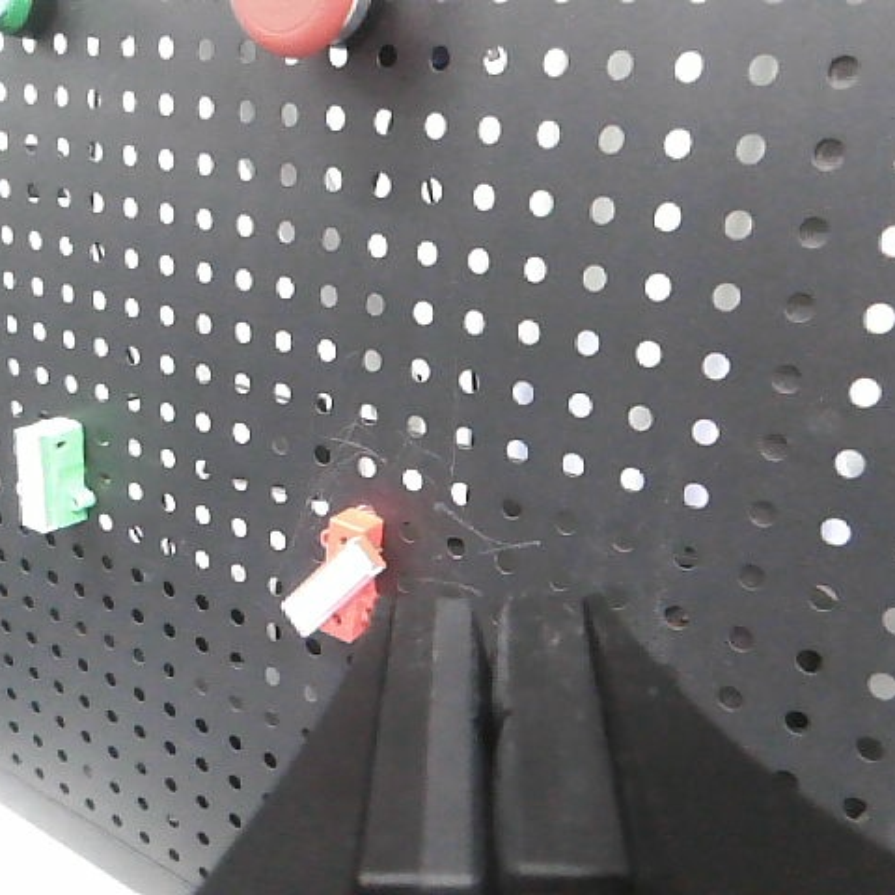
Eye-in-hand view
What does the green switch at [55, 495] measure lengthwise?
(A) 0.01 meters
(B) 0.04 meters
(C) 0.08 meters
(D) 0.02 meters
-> (B) 0.04 meters
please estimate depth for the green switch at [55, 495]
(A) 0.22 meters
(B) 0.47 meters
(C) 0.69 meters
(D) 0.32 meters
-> (D) 0.32 meters
